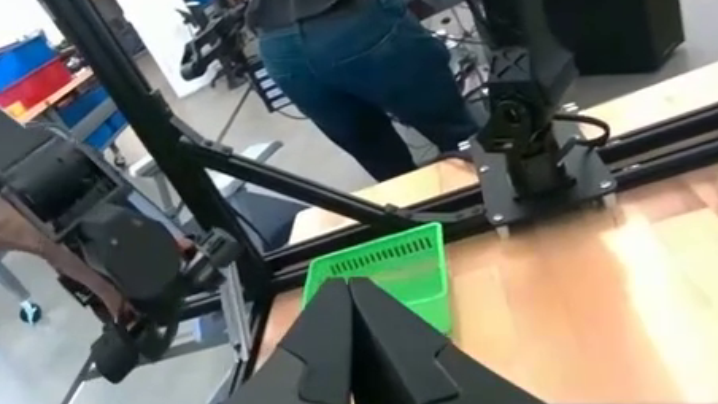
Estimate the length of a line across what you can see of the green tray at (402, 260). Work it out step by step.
Real size ≈ 13.3 cm
Edge pixels: (326, 254), (447, 279)
Size in the image = √((447 − 326)² + (279 − 254)²) = 124 px
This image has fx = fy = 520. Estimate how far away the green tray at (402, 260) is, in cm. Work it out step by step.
Depth = focal length × real size ÷ size in the image = 520 × 13.3 ÷ 124 = 55.8 cm
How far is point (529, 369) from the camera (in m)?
0.411
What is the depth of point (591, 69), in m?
2.296
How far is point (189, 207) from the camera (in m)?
0.613
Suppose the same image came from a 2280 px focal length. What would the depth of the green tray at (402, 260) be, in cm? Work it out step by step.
Depth = focal length × real size ÷ size in the image = 2280 × 13.3 ÷ 124 = 244.5 cm
